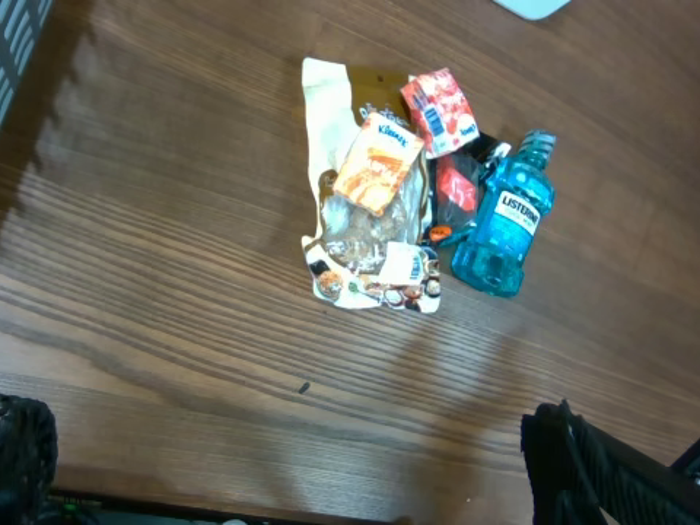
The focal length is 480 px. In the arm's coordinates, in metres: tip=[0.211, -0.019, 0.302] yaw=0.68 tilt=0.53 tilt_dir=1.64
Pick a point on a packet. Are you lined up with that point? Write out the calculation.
Packet: pixel (442, 114)
Going straight down, the gripper lands at: (171, 292)
Error right in the picture ~ 0.227 m
Error up in the picture ~ 0.157 m
Picture right, in the arm's axes = (cos(yaw), sin(yaw)) = (cos(0.68), sin(0.68)) = (0.778, 0.629)
Picture up, in the arm's axes = (-sin(yaw), cos(yaw)) = (-0.629, 0.778)
Move = error right * picture right + error up * picture up = 0.227 * (0.778, 0.629) + 0.157 * (-0.629, 0.778) = (0.078, 0.265) m
Target = tip + move = (0.211, -0.019) + (0.078, 0.265) = (0.289, 0.246) m
Distance to move = sqrt(0.078**2 + 0.265**2) = 0.276 m
Lined up (within 0.02 m)? 0.276 >= 0.02, so no
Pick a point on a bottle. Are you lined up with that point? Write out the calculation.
Bottle: pixel (490, 254)
Going straight down, the gripper lands at: (171, 292)
Error right in the picture ~ 0.303 m
Error up in the picture ~ 0.034 m
Picture right, in the arm's axes = (cos(yaw), sin(yaw)) = (cos(0.68), sin(0.68)) = (0.778, 0.629)
Picture up, in the arm's axes = (-sin(yaw), cos(yaw)) = (-0.629, 0.778)
Move = error right * picture right + error up * picture up = 0.303 * (0.778, 0.629) + 0.034 * (-0.629, 0.778) = (0.214, 0.217) m
Target = tip + move = (0.211, -0.019) + (0.214, 0.217) = (0.425, 0.198) m
Distance to move = sqrt(0.214**2 + 0.217**2) = 0.305 m
Lined up (within 0.02 m)? 0.305 >= 0.02, so no
